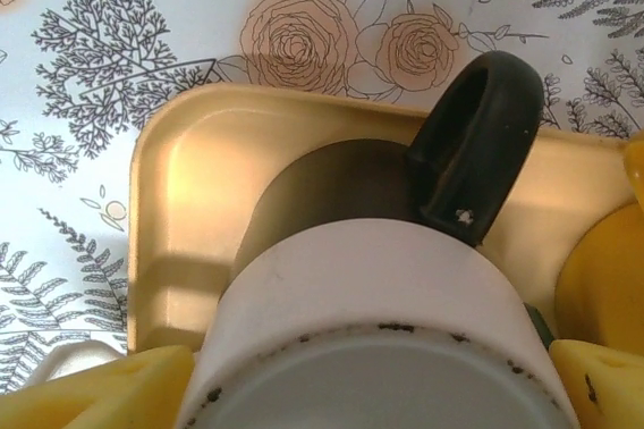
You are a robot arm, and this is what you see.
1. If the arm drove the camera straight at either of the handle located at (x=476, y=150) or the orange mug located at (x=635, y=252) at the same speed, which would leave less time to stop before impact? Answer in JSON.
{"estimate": "the handle"}
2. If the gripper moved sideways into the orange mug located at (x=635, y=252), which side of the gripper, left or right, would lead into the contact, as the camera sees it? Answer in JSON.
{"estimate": "right"}
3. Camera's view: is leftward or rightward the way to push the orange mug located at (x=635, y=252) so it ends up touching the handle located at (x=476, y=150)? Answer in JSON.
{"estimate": "leftward"}
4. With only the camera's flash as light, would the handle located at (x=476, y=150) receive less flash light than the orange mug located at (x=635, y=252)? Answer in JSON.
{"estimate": "no"}
